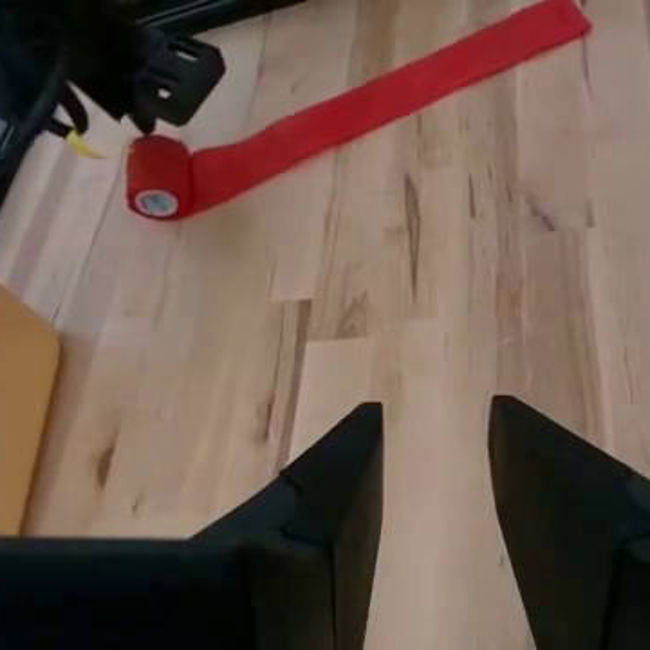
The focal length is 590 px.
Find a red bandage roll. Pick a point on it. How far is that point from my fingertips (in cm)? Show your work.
Where the fingertips would meet: at (439, 433), depth ~ 11.0 cm
Red bandage roll: at (157, 177), depth ~ 44.5 cm
Ahead = object depth - fingertip depth = 44.5 - 11.0 = 33.5 cm
Right of the fingertips ~ -18.4 cm
Down from the fingertips ~ -13.6 cm
Total distance = sqrt(ahead**2 + right**2 + down**2) = sqrt(33.5**2 + (-18.4)**2 + (-13.6)**2) = 40.6 cm
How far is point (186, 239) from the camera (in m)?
0.453
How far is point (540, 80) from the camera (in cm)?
40.2
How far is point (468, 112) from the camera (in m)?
0.412
